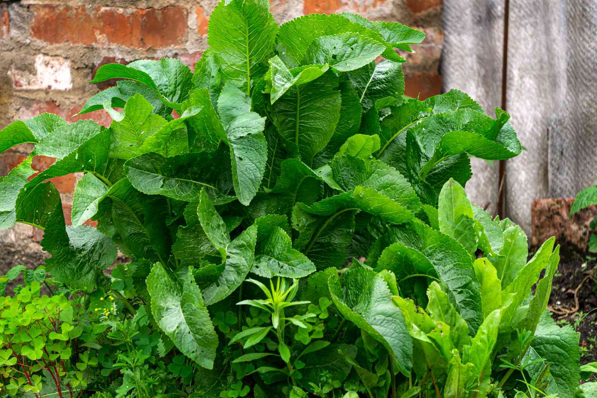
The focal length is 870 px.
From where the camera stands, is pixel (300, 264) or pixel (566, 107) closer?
I'd say pixel (300, 264).

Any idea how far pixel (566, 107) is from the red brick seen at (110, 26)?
~0.75 m

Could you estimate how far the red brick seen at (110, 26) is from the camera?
Maybe 1.41 m.

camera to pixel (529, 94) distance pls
About 1.44 m.

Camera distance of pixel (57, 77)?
Maybe 1.42 m.

